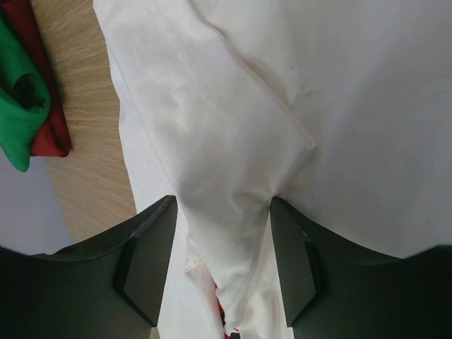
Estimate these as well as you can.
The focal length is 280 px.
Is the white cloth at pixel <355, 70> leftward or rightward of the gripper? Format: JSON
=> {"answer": "right"}
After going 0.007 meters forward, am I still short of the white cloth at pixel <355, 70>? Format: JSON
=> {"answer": true}
